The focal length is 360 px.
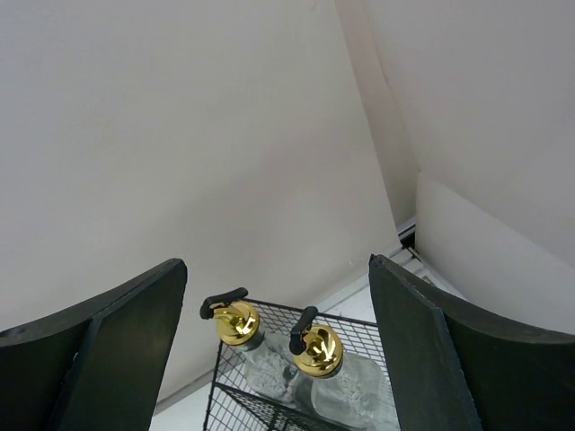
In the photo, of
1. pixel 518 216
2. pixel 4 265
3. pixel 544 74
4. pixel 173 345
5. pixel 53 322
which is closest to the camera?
pixel 53 322

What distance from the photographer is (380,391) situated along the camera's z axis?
0.957 feet

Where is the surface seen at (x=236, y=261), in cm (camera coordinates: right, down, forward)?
(-7.9, 6.6, 53.4)

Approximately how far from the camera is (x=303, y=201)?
20.70 inches

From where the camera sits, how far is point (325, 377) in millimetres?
243

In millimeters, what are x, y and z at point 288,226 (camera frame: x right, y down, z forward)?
(-1, 13, 539)

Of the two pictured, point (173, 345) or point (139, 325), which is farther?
point (173, 345)

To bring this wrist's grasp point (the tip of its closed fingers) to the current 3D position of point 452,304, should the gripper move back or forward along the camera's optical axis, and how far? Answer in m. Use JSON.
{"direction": "back", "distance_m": 0.058}

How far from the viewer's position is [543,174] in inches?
12.20

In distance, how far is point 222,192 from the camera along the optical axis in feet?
1.536

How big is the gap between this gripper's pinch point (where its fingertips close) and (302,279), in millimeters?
464

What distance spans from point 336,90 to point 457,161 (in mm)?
175

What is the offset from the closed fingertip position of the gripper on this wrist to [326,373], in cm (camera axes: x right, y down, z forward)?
(3.0, 8.5, 8.8)

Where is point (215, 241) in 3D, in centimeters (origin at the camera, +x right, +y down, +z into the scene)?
(-10.5, 3.4, 50.3)

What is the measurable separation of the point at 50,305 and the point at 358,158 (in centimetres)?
46.2

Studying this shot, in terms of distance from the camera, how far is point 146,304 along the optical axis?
4.37 inches

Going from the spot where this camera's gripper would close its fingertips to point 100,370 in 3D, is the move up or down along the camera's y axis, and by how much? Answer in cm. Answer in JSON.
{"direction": "down", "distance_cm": 1.7}

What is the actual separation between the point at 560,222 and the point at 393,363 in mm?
303

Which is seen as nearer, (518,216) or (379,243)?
(518,216)

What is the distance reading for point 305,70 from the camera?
0.427 metres

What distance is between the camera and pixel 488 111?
0.329 m

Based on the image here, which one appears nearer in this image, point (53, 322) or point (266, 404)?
point (53, 322)

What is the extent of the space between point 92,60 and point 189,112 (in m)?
0.104

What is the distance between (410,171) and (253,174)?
10.31 inches

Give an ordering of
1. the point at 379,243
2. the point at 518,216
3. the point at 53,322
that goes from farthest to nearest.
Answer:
1. the point at 379,243
2. the point at 518,216
3. the point at 53,322

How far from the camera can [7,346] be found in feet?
0.198

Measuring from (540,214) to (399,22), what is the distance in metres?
0.242
